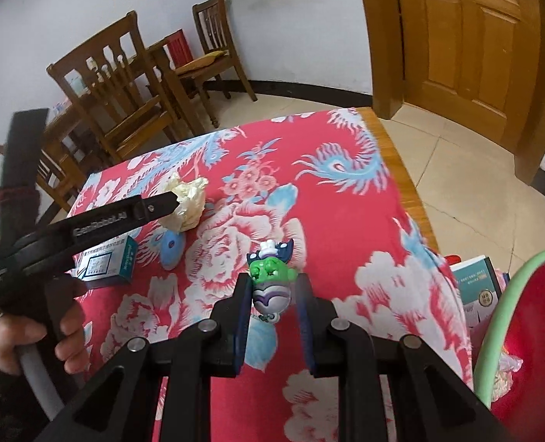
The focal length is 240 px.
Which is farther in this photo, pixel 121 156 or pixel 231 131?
pixel 121 156

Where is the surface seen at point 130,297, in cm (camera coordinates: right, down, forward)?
(-14.2, 7.6, 19.8)

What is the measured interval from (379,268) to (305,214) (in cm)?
7.8

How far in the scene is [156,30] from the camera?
1.628m

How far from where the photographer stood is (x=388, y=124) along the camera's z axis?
43.38 inches

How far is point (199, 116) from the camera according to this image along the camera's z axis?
1638mm

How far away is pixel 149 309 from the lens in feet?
0.605

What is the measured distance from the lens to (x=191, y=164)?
0.303 meters

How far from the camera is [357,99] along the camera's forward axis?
1.187 m

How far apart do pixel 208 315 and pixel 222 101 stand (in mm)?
2035

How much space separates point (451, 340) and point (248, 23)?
179.2cm

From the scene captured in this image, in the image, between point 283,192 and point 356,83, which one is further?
point 356,83

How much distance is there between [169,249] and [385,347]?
20.8 centimetres

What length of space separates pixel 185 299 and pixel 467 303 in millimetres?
469

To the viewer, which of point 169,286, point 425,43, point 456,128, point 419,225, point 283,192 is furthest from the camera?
point 456,128

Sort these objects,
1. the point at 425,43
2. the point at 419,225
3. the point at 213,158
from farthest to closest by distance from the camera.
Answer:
1. the point at 425,43
2. the point at 213,158
3. the point at 419,225

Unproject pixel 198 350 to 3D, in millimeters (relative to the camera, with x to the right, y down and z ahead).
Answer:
(-23, 40, 62)

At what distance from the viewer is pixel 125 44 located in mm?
956

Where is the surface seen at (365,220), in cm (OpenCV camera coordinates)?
(7.6, 0.0, 18.4)

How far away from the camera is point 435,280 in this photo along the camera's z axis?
13.6 cm

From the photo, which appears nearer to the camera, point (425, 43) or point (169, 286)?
point (169, 286)

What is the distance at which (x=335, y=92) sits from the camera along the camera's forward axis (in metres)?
1.246

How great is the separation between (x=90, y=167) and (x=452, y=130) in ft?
6.611
